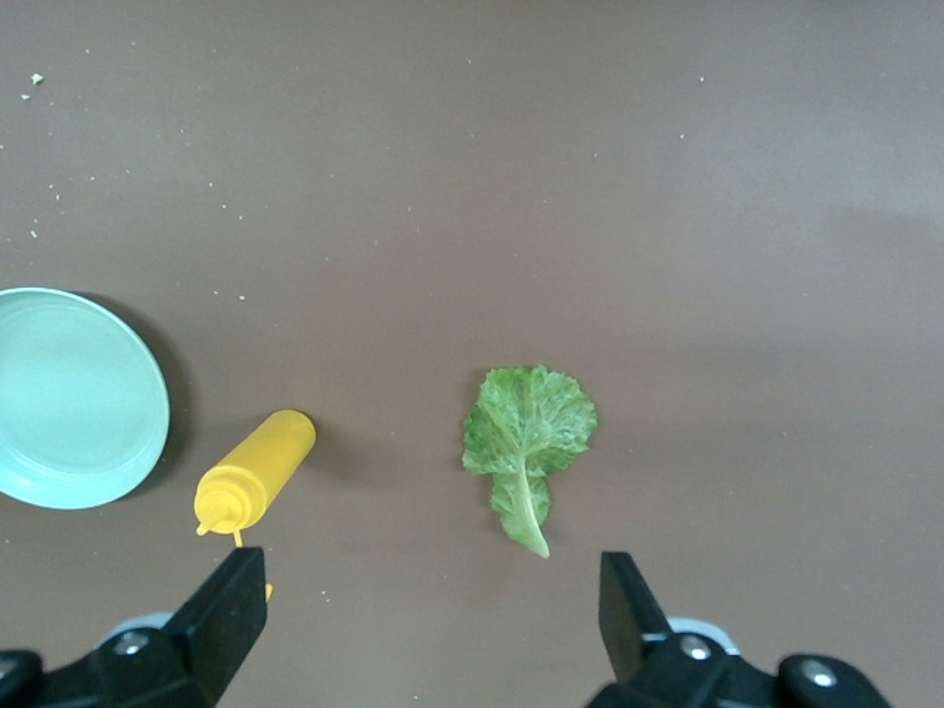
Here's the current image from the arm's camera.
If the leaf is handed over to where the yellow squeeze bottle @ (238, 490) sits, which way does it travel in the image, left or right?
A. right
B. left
B. left
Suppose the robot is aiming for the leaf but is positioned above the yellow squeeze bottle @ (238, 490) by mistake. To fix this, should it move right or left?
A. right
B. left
A. right
